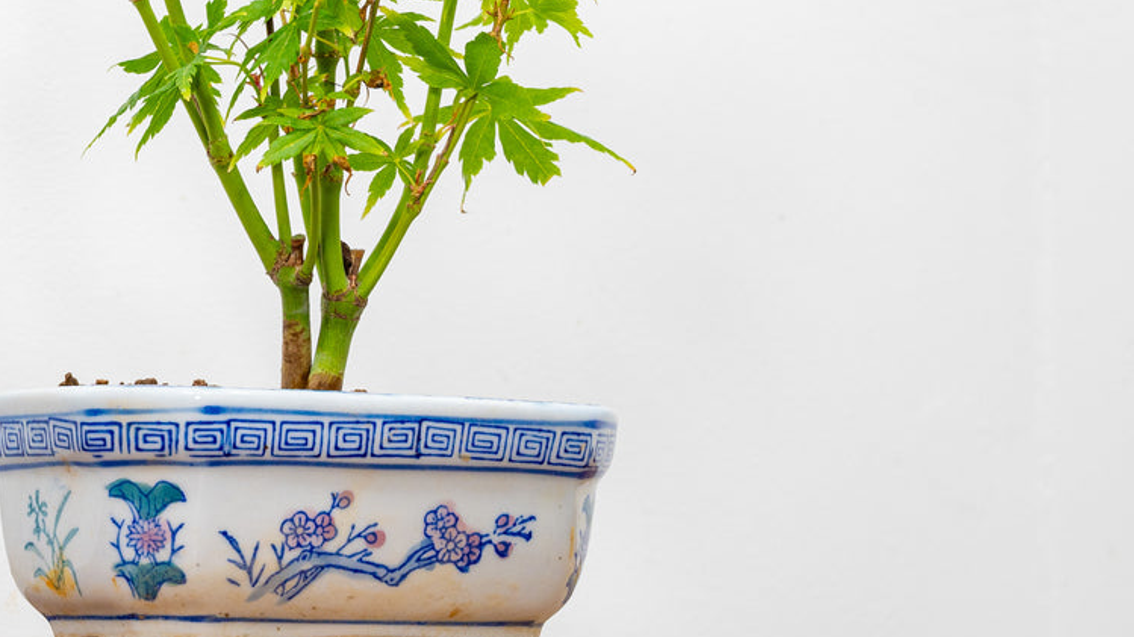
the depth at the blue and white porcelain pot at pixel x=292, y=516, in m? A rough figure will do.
0.60 m.
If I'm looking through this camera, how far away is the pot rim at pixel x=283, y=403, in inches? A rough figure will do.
24 in.
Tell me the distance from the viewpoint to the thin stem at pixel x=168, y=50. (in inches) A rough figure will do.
27 in.
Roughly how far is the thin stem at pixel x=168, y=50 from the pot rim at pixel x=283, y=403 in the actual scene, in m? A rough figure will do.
0.14 m.
